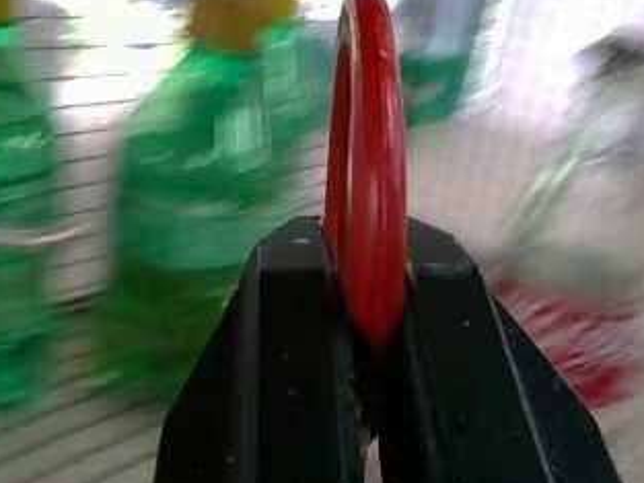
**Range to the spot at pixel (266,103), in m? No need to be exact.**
Maybe 0.29 m.

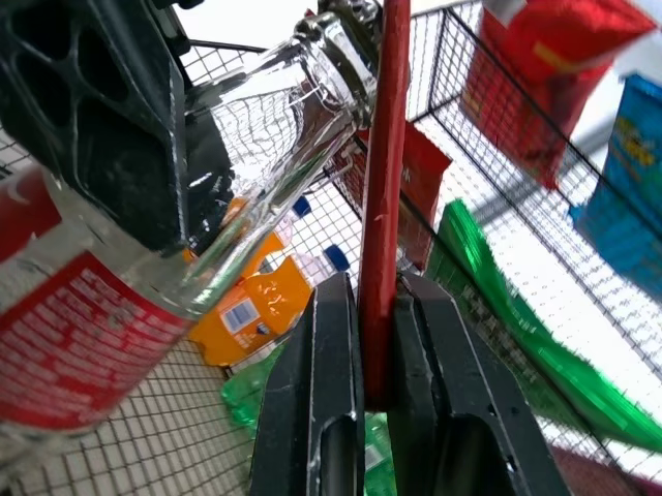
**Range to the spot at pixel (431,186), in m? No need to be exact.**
Maybe 0.25 m.

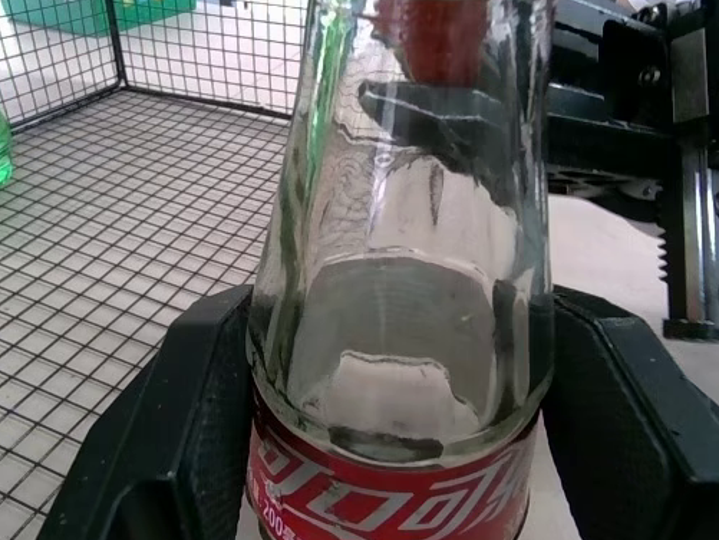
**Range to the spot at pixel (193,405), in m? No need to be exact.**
Maybe 0.06 m.

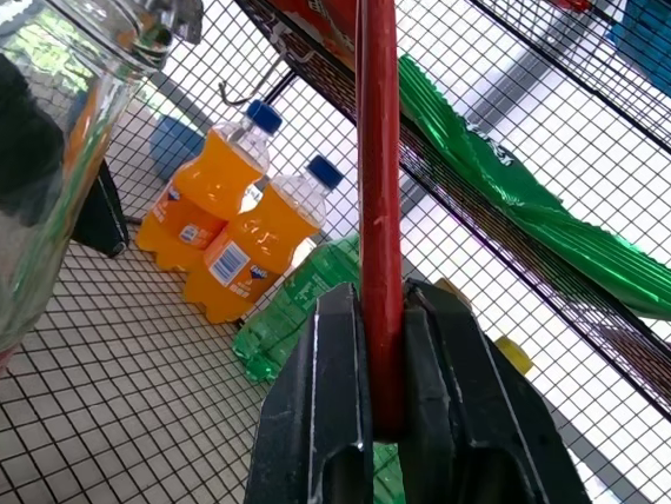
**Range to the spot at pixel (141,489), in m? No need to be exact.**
Maybe 0.21 m.

